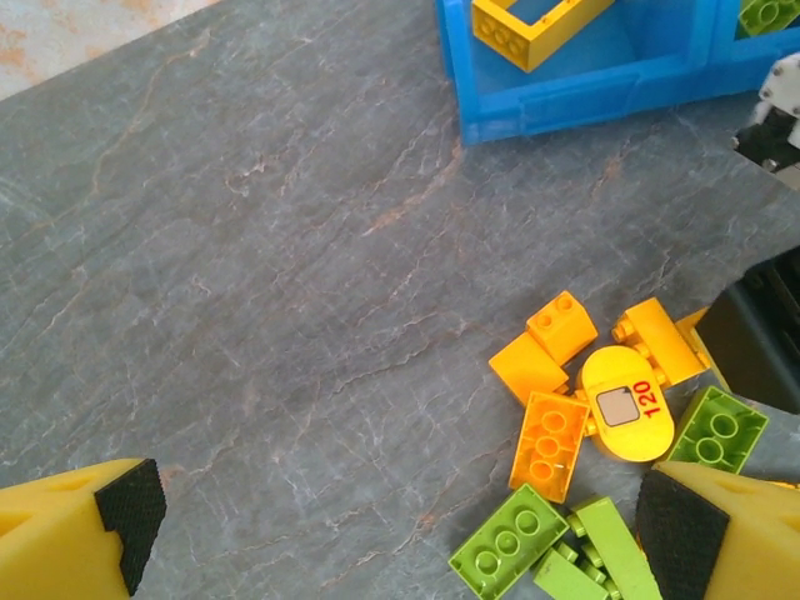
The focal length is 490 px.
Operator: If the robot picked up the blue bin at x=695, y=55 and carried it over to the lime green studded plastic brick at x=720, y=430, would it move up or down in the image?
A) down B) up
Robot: A)
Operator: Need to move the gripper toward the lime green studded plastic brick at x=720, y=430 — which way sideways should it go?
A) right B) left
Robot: A)
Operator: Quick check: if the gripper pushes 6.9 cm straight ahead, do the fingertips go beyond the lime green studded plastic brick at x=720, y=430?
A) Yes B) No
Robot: B)
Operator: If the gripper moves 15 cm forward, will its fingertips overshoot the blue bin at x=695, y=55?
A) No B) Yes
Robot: A)
